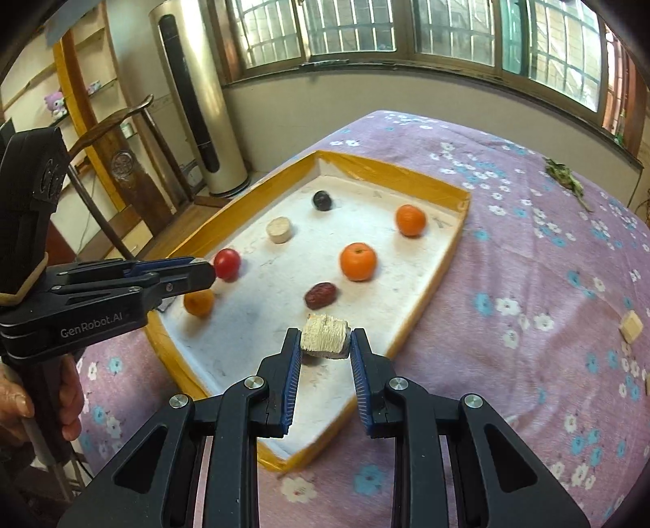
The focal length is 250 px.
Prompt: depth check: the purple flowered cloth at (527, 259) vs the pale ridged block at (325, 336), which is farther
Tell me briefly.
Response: The purple flowered cloth sits farther back.

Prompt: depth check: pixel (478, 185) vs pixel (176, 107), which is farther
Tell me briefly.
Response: Pixel (176, 107) sits farther back.

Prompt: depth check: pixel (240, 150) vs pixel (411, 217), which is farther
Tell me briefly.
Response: Pixel (240, 150) sits farther back.

